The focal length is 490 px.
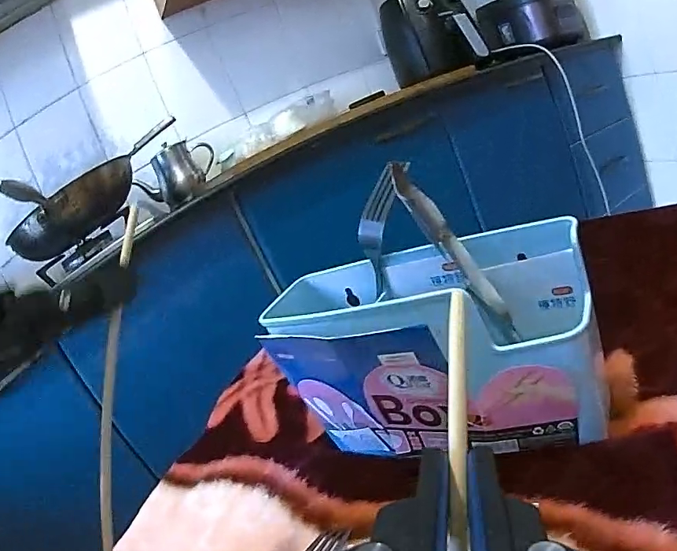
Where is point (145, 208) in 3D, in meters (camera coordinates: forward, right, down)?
(1.204, -0.516, -0.184)

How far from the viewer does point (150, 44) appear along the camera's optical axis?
1.168 metres

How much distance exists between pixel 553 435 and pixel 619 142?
1369mm

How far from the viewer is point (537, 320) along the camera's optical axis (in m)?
0.264

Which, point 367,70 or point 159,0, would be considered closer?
point 159,0

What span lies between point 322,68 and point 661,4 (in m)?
1.031

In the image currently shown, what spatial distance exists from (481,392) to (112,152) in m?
1.221

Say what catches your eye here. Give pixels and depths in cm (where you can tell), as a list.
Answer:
- pale blue utensil box (529,327)
- dark-handled utensil (451,249): 26.4 cm
- fork (375,216): 29.4 cm

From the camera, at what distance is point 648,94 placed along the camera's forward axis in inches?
47.85

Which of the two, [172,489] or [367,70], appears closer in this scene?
[172,489]

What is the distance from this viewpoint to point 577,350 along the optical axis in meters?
0.207

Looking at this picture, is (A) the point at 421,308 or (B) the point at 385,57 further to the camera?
(B) the point at 385,57

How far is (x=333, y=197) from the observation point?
893 millimetres

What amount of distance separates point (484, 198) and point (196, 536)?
934 mm

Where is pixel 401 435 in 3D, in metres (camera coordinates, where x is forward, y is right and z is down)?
(0.272, 0.035, 0.094)

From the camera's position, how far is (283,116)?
44.92 inches

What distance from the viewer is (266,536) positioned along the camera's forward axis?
0.277 meters

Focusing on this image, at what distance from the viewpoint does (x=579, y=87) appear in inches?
45.77
